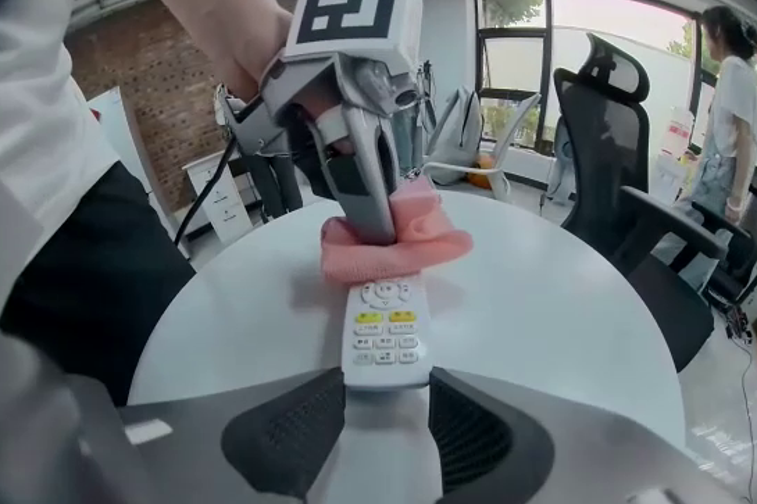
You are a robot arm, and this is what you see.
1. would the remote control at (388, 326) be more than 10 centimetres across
no
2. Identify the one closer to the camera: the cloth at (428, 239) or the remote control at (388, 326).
remote control
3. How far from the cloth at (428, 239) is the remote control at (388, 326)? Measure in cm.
6.8
